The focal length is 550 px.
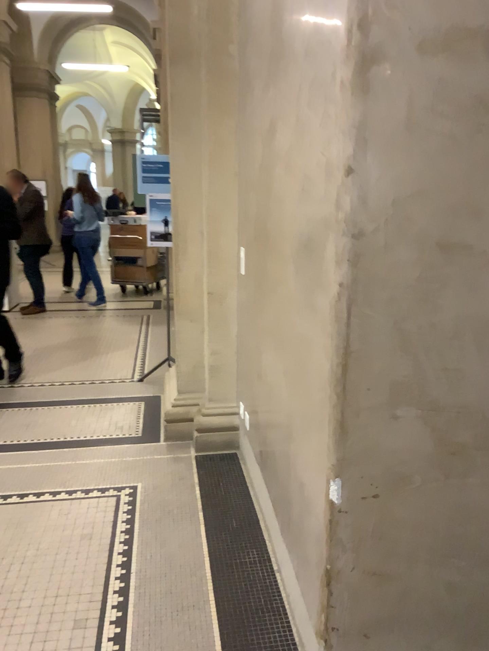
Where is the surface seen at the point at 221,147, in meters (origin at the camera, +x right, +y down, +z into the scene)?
(-0.13, -0.96, 2.99)

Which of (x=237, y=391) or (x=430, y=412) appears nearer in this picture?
(x=430, y=412)

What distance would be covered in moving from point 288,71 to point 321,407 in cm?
110

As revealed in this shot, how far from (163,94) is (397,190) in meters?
2.22

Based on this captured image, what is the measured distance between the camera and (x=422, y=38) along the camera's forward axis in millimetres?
1204

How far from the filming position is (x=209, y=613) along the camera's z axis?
2.00m

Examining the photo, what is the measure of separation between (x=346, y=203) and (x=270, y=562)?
161 centimetres

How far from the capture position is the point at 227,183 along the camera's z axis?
3031 mm

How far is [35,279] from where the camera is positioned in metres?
4.82

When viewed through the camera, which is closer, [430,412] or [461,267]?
[461,267]

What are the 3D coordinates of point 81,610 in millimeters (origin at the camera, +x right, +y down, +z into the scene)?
(-604, 1058, 2012)

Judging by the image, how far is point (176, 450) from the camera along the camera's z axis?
3.30 meters

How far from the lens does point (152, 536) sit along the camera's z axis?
2445 mm

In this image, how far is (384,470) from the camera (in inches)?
57.0

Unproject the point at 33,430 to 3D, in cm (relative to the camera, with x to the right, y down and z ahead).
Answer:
(-139, 70, 358)

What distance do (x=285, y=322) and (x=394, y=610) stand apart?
96 centimetres

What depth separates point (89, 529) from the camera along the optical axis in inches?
98.5

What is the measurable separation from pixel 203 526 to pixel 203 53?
94.8 inches

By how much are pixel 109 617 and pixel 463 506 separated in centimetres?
133

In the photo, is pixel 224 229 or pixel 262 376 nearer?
pixel 262 376

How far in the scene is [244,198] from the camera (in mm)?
2674

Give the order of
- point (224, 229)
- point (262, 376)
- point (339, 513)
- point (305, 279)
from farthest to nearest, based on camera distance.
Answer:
point (224, 229)
point (262, 376)
point (305, 279)
point (339, 513)

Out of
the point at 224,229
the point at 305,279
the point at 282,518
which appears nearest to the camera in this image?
the point at 305,279
